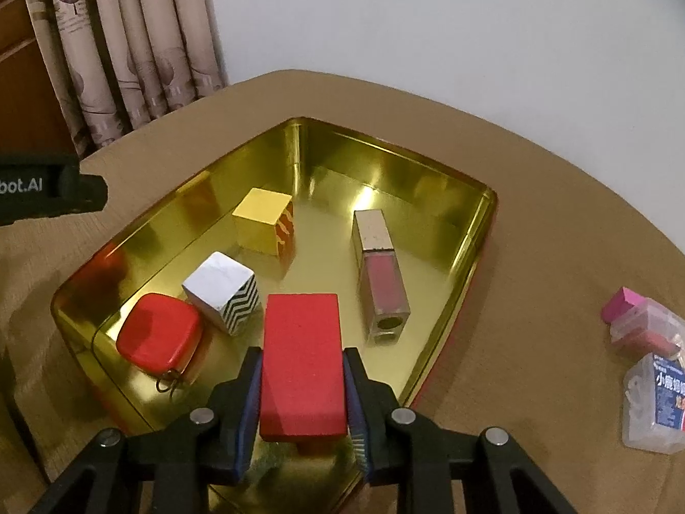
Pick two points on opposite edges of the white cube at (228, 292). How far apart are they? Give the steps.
Physical size ≈ 4.2 cm
Opposite edges: (197, 267), (251, 312)
Size in pixels = √((251 − 197)² + (312 − 267)²) = 70 px
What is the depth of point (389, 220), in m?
0.25
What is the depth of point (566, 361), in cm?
15.6
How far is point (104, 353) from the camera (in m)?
0.18
